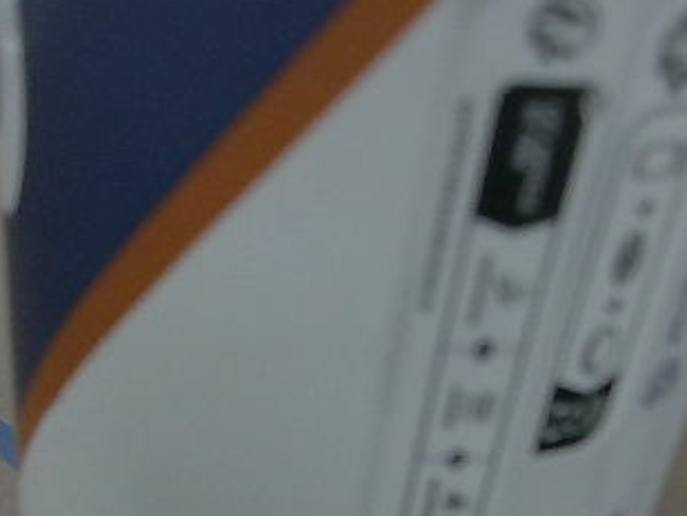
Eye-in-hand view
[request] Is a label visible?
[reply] Yep
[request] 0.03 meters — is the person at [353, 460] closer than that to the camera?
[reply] Not in this picture
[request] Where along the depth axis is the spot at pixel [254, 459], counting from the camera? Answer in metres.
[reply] 0.080 meters
